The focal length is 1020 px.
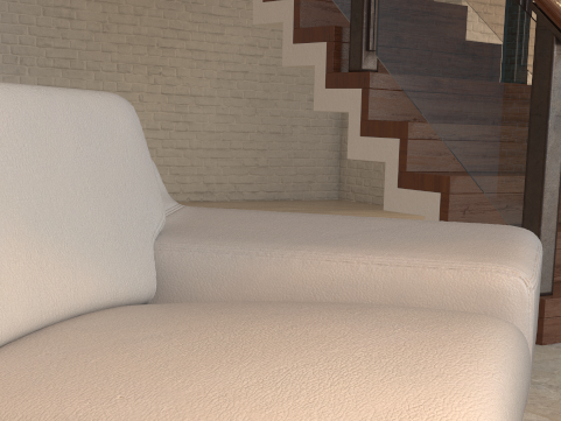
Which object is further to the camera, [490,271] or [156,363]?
[490,271]

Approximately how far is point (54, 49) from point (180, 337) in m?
7.05

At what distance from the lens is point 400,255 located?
181cm

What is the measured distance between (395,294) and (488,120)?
199cm

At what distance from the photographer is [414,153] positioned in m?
3.95

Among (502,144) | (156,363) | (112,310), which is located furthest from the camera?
(502,144)

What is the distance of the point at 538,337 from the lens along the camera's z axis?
3.38 m

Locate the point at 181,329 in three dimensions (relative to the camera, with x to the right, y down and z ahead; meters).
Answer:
(-0.14, 0.16, 1.41)

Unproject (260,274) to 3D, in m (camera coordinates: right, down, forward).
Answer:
(-0.04, 0.12, 1.85)

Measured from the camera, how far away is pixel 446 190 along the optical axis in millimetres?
3751

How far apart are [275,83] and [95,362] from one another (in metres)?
8.06

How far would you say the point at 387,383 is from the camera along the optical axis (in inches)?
45.1

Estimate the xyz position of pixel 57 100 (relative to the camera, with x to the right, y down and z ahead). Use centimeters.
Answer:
(-36, -17, 172)

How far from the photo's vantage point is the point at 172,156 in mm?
8716

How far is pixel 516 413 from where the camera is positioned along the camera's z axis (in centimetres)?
124

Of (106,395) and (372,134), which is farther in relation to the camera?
(372,134)

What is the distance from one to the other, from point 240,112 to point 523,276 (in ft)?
24.3

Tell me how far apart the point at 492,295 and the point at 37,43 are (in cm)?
680

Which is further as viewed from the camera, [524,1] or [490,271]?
[524,1]

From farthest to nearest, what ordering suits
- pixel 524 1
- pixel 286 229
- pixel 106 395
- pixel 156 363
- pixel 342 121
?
pixel 342 121
pixel 524 1
pixel 286 229
pixel 156 363
pixel 106 395

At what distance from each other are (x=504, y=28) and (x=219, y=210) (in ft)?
5.77

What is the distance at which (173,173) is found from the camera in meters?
8.73

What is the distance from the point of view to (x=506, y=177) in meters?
3.56
